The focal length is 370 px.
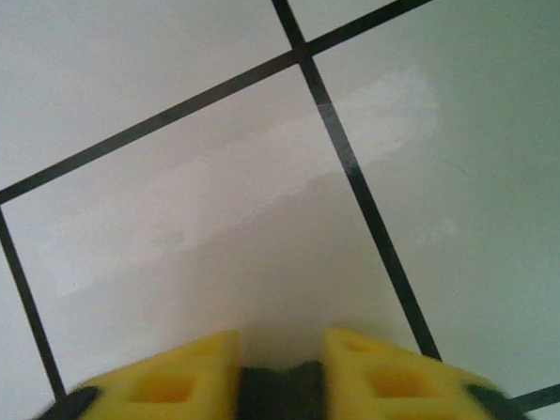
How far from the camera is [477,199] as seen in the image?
89 mm

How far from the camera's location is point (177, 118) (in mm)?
100

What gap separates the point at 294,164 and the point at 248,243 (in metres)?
0.024

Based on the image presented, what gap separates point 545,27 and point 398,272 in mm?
67

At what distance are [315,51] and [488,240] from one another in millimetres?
63

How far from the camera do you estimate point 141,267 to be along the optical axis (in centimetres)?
10.1

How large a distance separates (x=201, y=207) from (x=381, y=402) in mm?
63

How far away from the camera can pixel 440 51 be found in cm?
9.1

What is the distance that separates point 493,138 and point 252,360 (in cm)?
8.1

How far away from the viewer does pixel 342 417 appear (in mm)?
68

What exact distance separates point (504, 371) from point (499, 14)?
0.085 metres

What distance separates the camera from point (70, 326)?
10.4 cm

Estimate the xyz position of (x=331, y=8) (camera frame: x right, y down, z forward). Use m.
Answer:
(0.013, -0.051, 0.095)

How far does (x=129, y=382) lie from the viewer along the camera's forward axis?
0.065 m

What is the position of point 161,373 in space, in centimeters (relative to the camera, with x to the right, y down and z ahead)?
(-2.2, 3.1, 6.9)

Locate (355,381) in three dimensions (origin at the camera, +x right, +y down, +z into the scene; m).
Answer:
(0.013, 0.030, 0.065)

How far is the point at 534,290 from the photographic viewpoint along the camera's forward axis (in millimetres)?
87

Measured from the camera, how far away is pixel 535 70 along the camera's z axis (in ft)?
0.289
